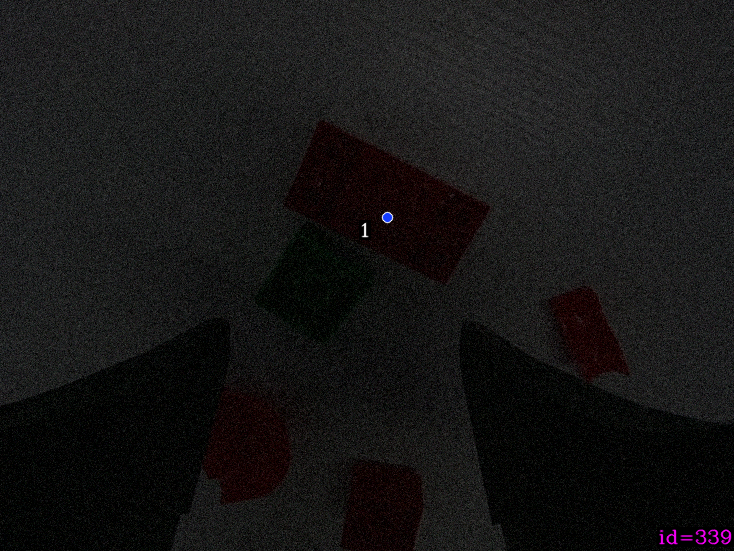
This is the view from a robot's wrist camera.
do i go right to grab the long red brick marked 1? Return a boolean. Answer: True
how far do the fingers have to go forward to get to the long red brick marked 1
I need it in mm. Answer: 32 mm forward.
